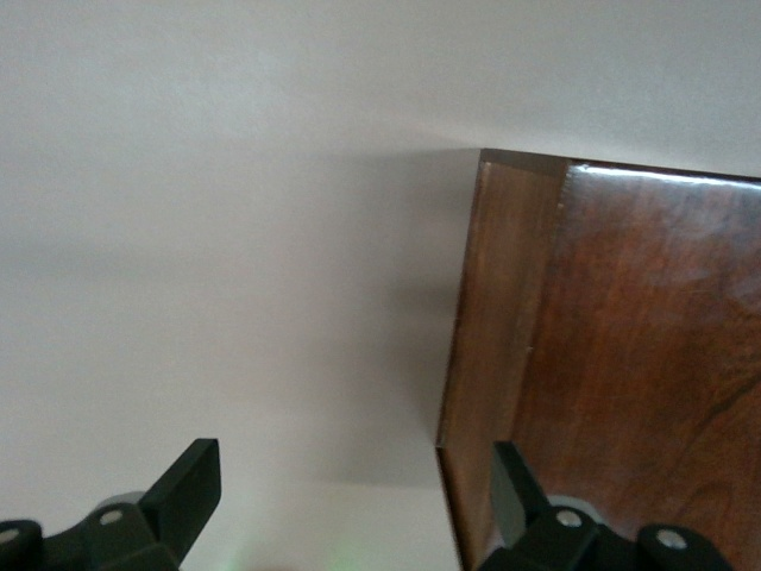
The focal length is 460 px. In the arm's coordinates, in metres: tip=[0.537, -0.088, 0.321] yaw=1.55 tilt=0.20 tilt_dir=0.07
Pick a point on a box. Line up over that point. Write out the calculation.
Box: at (617, 357)
Going straight down, the gripper lands at: (367, 260)
Gap right in the image ≈ 0.157 m
Gap up in the image ≈ -0.018 m
Image right, in the arm's axes = (cos(yaw), sin(yaw)) = (cos(1.55), sin(1.55)) = (0.021, 1.000)
Image up, in the arm's axes = (-sin(yaw), cos(yaw)) = (-1.000, 0.021)
Move = gap right · image right + gap up · image up = 0.157 · (0.021, 1.000) + (-0.018) · (-1.000, 0.021) = (0.021, 0.157) m
Target = tip + move = (0.537, -0.088) + (0.021, 0.157) = (0.558, 0.069) m
Length of the move = √(0.021² + 0.157²) = 0.158 m
Lined up before the move (within 0.02 m)? 0.158 ≥ 0.02, so no
